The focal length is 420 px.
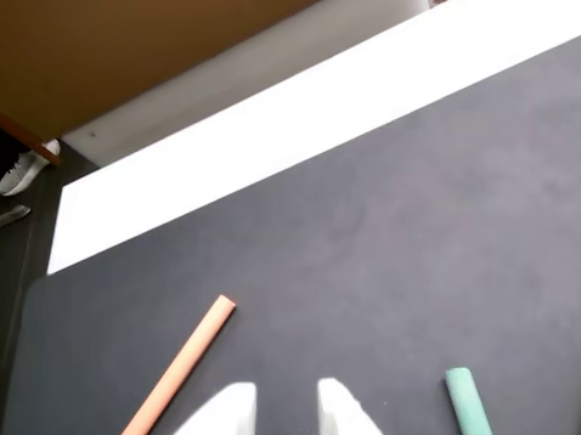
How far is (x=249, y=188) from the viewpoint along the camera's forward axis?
0.857ft

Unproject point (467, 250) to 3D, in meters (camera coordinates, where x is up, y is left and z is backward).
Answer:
(-0.015, -0.080, -0.192)

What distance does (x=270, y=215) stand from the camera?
0.805 feet

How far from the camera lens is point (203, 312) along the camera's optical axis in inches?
9.16

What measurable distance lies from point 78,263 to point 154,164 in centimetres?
8.6

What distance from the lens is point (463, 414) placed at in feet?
0.516

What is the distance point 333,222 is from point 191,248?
0.297 ft

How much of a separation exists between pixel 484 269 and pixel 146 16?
32.6cm

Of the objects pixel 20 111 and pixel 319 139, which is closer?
pixel 319 139

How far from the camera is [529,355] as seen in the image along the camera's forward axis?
0.539ft

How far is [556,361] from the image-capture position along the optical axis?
0.160 metres

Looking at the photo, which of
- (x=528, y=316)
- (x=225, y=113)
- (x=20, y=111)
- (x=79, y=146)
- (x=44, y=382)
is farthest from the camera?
(x=79, y=146)

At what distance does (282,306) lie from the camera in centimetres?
21.5

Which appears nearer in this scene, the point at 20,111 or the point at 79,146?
the point at 20,111

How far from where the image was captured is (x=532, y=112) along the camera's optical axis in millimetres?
211

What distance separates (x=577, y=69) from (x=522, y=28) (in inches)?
1.79

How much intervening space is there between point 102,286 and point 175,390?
0.096m

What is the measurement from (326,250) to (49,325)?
188 millimetres

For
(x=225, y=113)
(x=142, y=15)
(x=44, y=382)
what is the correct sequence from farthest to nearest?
(x=142, y=15) → (x=225, y=113) → (x=44, y=382)

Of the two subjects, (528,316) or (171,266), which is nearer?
(528,316)

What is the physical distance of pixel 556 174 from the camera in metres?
0.192

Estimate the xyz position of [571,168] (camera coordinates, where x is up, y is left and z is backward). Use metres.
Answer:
(0.022, -0.127, -0.191)

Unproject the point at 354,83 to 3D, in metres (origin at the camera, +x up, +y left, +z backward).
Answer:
(0.087, -0.041, -0.271)
